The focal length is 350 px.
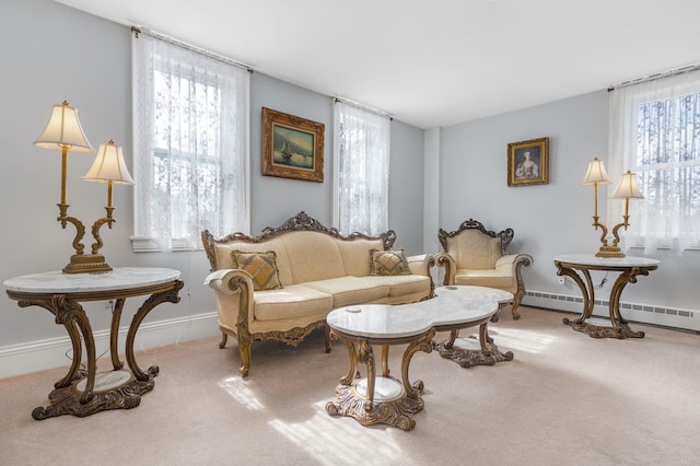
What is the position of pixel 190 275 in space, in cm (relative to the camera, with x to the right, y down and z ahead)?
(-144, 38, 314)

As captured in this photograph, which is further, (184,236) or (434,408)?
(184,236)

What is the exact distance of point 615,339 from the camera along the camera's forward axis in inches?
127

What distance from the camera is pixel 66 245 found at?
2.56 meters

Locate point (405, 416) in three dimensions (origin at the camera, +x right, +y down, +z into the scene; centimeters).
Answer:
(28, 93, 177)

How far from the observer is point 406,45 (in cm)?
303

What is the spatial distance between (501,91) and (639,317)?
2.92 m

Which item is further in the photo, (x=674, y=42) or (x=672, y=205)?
(x=672, y=205)

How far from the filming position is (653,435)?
1.68 m

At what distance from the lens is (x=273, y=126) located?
12.0ft

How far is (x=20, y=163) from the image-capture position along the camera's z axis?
7.75 feet

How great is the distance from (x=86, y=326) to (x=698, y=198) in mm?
5117

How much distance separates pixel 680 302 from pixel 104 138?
5.52m

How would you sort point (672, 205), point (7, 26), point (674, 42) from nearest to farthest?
point (7, 26)
point (674, 42)
point (672, 205)

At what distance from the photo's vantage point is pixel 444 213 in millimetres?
5512

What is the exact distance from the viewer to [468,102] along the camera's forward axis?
443 centimetres

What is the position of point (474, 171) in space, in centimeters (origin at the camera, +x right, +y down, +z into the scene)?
(184, -92, 517)

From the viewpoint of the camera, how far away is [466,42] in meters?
2.96

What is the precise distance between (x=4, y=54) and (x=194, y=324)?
7.71 ft

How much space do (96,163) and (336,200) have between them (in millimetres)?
2522

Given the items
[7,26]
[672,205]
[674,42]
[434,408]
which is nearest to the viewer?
[434,408]

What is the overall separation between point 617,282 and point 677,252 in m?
0.81
